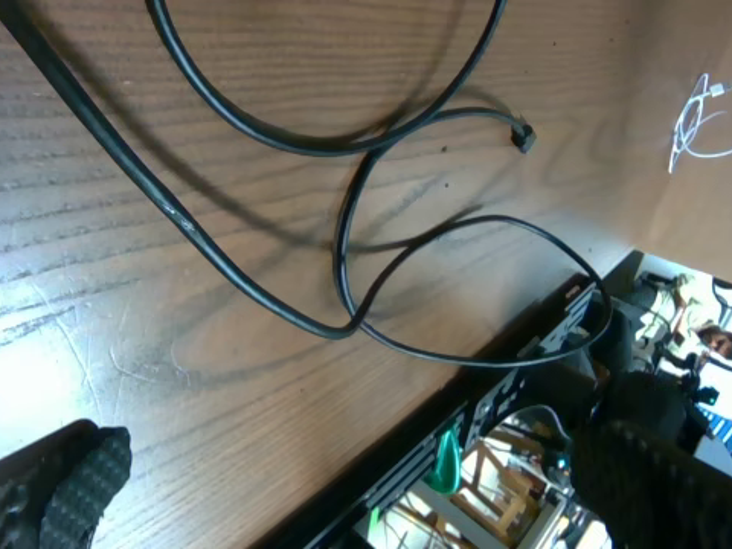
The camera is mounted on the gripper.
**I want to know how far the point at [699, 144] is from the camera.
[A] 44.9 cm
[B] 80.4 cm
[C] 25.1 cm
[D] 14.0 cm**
B

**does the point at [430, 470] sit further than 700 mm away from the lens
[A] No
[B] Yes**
A

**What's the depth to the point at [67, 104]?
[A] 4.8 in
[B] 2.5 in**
A

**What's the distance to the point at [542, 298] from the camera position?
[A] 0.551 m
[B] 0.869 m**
A

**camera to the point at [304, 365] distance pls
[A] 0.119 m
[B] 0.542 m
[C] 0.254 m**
C

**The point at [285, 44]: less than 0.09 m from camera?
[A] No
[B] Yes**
A

